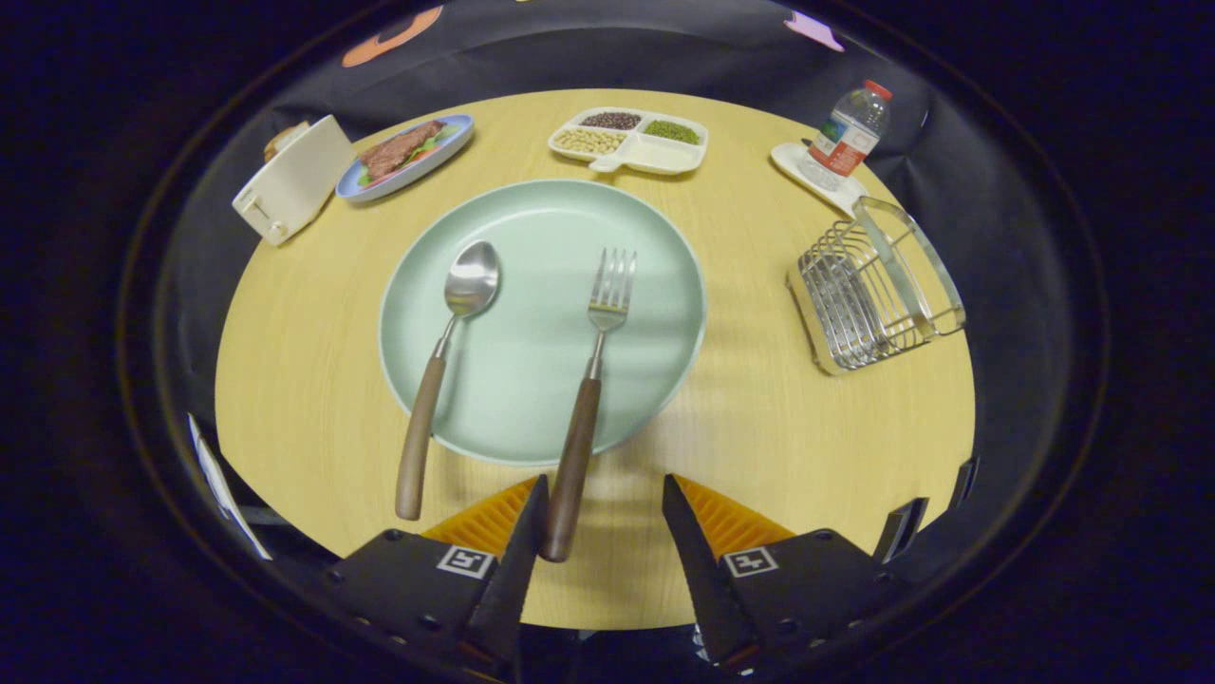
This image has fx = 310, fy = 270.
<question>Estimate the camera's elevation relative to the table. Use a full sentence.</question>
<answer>The camera is 6.9 in above the table.</answer>
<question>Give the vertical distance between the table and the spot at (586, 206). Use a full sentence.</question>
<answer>Relative to the table, the height of the spot at (586, 206) is 0.6 in.</answer>
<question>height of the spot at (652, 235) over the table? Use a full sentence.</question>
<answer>The spot at (652, 235) is 0.6 in above the table.</answer>
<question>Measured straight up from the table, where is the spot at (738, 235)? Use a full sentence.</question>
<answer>Relative to the table, the height of the spot at (738, 235) is 0.0 in.</answer>
